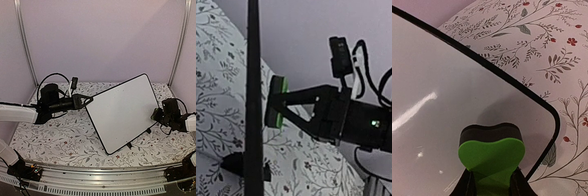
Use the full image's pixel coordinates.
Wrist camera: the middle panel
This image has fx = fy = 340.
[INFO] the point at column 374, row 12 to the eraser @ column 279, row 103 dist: 354 millimetres.
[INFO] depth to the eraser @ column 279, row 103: 450 millimetres.
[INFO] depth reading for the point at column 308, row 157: 622 millimetres.
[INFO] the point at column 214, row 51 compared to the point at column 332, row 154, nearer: The point at column 214, row 51.
